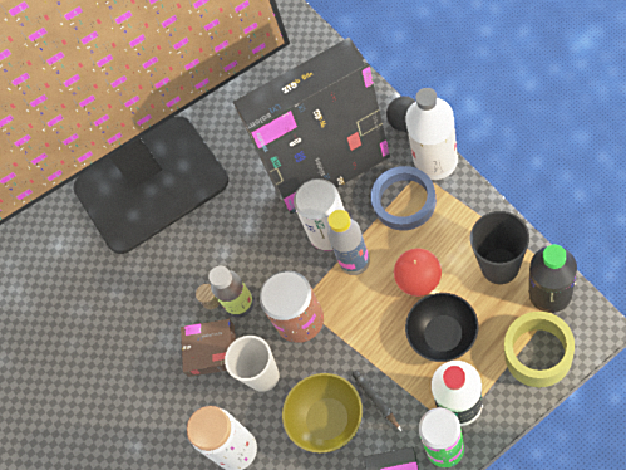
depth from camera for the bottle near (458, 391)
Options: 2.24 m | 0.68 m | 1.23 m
1.23 m

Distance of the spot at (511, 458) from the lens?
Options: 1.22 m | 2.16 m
2.16 m

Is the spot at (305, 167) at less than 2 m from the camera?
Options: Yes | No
Yes

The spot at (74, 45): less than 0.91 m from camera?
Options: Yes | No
No

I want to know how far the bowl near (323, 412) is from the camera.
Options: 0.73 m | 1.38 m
1.38 m

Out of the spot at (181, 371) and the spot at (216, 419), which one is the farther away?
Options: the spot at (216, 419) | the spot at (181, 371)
the spot at (181, 371)

